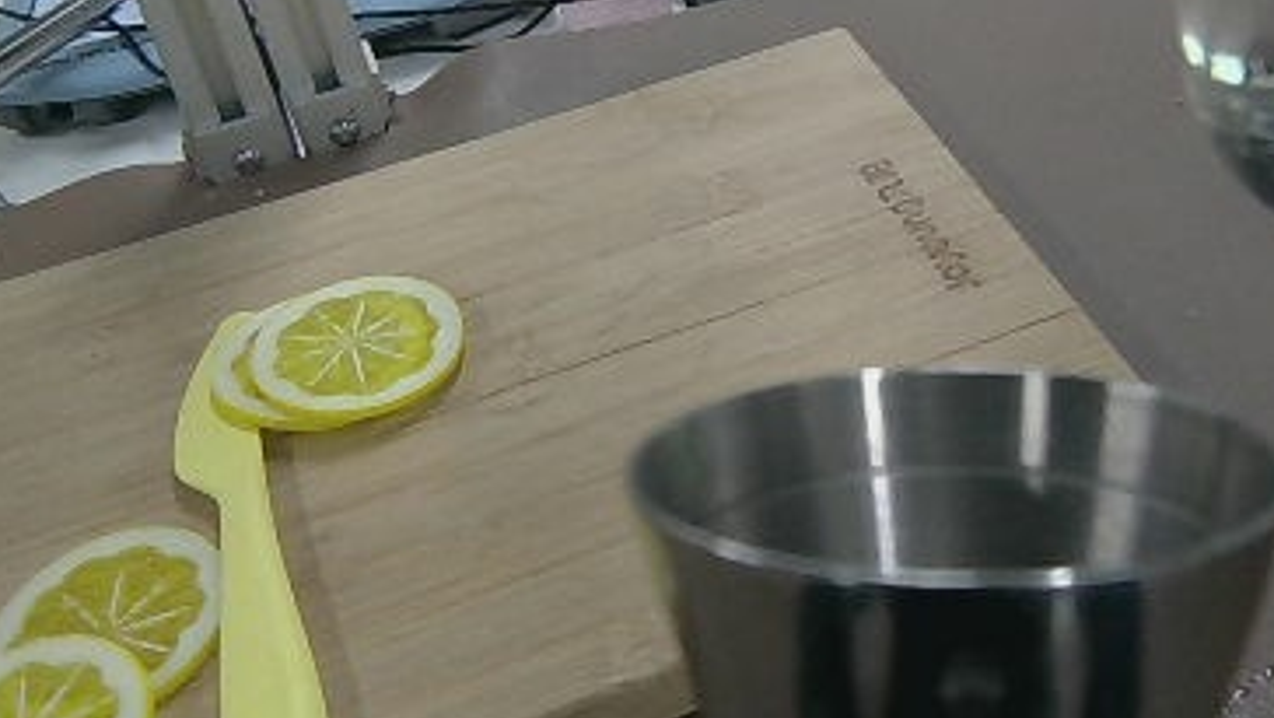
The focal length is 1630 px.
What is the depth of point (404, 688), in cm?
36.2
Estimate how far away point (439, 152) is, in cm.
53.9
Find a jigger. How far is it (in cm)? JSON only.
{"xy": [964, 597], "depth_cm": 8.9}
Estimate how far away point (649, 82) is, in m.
0.58
